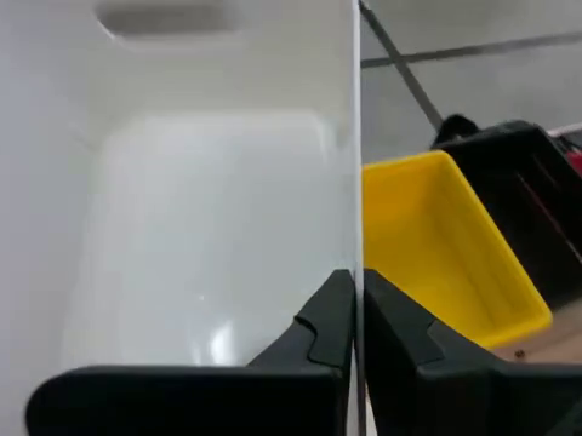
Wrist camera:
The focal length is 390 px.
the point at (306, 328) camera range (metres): 0.07
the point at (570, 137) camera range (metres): 0.61
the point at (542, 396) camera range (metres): 0.03
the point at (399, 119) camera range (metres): 1.77
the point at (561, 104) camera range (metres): 1.82
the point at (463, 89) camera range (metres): 1.87
